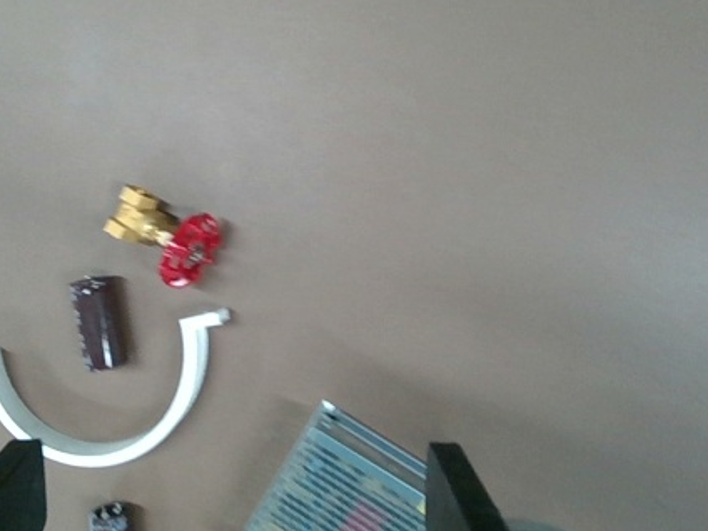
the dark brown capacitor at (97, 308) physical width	2.8cm
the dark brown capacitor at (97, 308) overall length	6.1cm
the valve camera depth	42.4cm
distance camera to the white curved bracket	45.4cm
